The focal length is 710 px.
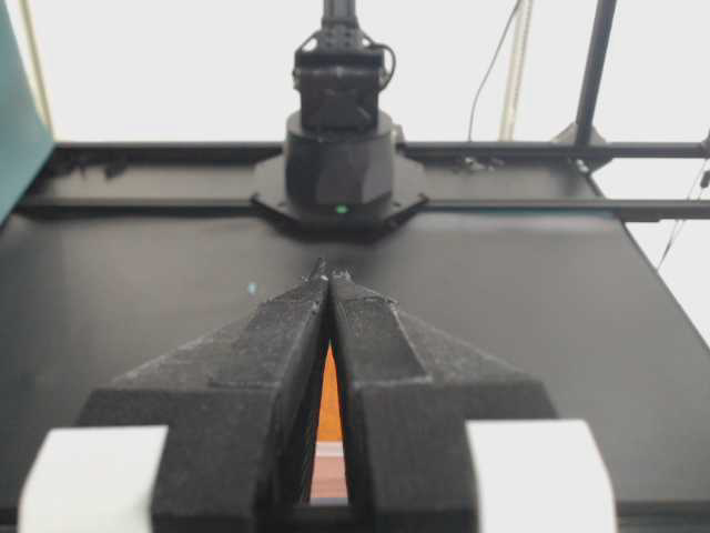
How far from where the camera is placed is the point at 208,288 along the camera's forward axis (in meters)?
0.649

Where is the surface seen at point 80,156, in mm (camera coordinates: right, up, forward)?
(-339, 137, 913)

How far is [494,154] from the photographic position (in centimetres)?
93.8

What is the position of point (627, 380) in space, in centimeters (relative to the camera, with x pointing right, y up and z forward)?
(3.9, -1.6, 9.6)

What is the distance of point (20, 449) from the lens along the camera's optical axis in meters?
0.087

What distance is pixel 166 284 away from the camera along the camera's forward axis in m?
0.652

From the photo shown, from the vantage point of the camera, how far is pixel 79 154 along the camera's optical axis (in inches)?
35.93

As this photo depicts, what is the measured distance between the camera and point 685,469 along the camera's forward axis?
3.54 inches

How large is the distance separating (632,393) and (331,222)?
2.144 ft

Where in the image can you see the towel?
(330, 389)

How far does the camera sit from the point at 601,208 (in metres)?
0.791

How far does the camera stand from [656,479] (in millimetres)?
89
